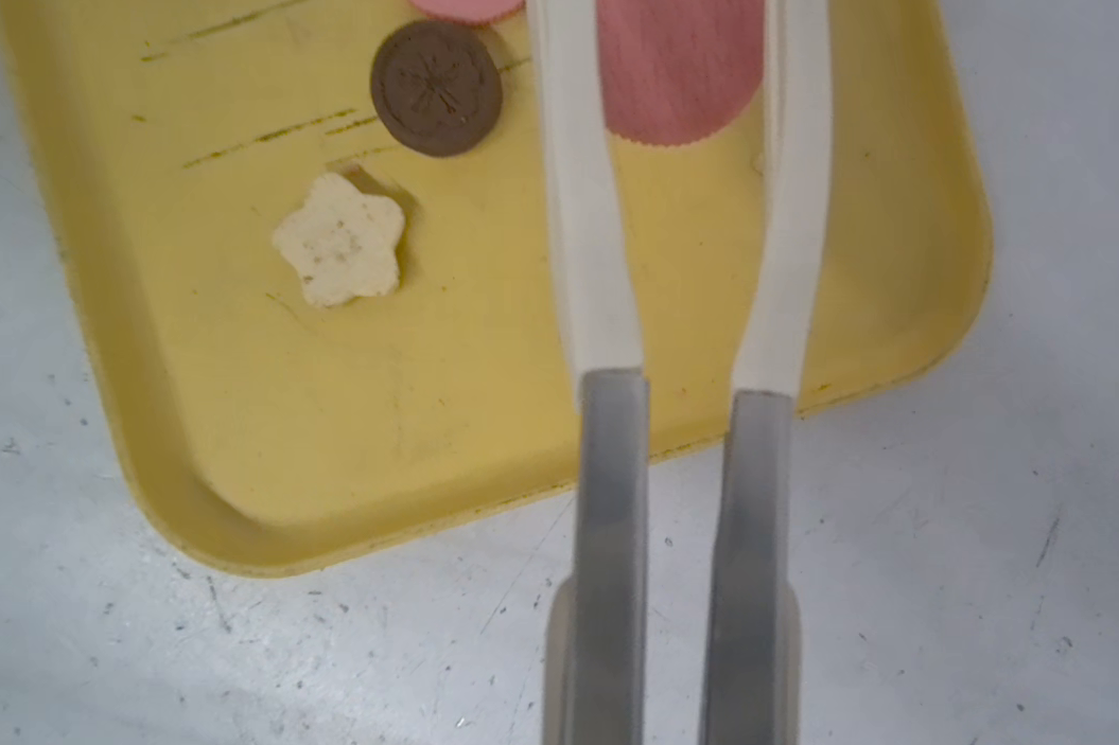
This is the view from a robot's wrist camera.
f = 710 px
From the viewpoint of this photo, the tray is 180mm away.
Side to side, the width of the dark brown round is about 30mm.
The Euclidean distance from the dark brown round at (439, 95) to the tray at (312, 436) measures 85mm.
